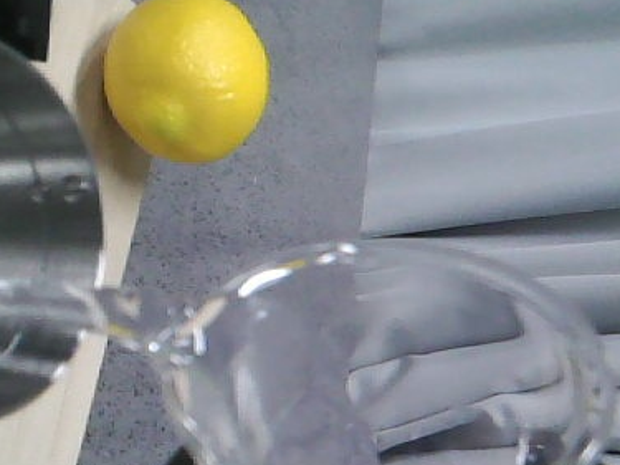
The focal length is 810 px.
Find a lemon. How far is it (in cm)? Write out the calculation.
Pixel: (186, 63)
Opposite edges: (104, 76), (268, 76)
Apparent size = 268 - 104 = 164 px
Physical size: about 6.4 cm
Depth = focal length * physical size / apparent size = 810 * 6.4 / 164 = 31.6 cm
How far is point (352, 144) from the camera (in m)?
0.686
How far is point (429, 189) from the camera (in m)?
0.695
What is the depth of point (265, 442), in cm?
10.9
